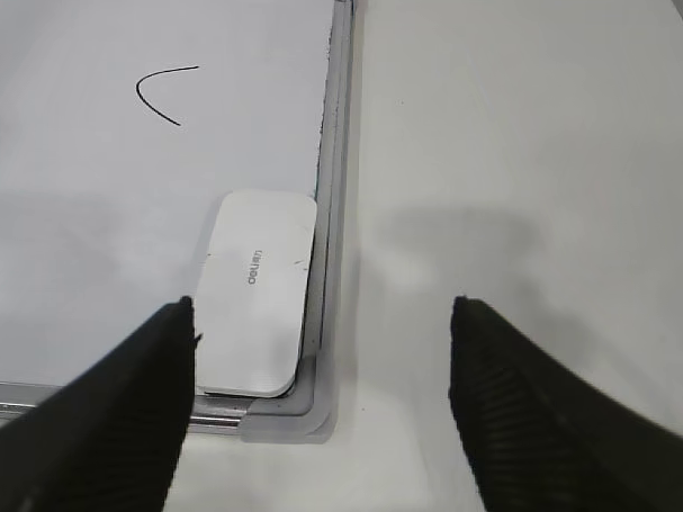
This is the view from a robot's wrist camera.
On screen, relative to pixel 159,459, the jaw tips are higher.
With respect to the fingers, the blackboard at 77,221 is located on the left.
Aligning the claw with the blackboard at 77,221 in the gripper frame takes 0.161 meters to the left and 0.083 meters down.
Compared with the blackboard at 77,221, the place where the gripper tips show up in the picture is lower.
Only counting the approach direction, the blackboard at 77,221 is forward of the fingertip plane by 0.249 meters.
